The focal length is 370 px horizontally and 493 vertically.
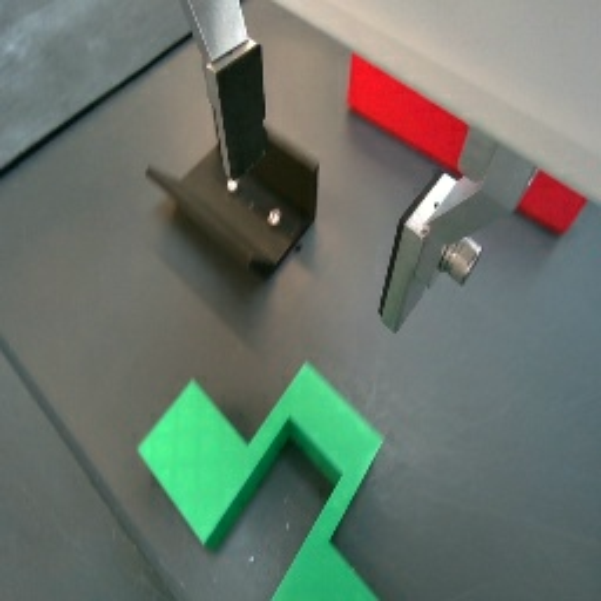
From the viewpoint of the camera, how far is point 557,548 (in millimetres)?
223

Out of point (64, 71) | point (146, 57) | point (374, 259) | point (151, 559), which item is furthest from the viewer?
point (146, 57)

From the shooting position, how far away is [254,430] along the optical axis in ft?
0.833

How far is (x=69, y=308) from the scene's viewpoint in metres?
0.296

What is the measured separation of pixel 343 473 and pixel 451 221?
144 millimetres

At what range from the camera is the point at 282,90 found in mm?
419

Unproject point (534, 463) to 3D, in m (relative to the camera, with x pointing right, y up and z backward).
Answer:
(0.162, -0.083, -0.244)

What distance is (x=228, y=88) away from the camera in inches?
5.99

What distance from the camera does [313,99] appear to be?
0.411 meters

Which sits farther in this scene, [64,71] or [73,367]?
[64,71]

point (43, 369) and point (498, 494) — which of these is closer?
point (498, 494)

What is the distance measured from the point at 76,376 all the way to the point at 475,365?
0.299 metres

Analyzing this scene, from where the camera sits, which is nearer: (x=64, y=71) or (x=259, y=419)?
(x=259, y=419)

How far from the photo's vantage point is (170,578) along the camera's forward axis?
0.711 feet

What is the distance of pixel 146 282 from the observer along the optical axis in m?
0.307

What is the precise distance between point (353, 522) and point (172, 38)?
0.449m

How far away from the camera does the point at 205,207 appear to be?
315mm

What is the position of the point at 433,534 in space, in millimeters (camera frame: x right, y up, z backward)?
(87, -110, -227)

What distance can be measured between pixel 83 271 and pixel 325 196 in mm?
220

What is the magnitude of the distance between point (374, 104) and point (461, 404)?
0.789ft

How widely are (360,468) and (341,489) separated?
0.015 meters

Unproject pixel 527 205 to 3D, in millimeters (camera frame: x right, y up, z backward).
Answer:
(210, 64, -328)

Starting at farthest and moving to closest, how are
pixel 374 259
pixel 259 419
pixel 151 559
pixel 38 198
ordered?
1. pixel 38 198
2. pixel 374 259
3. pixel 259 419
4. pixel 151 559
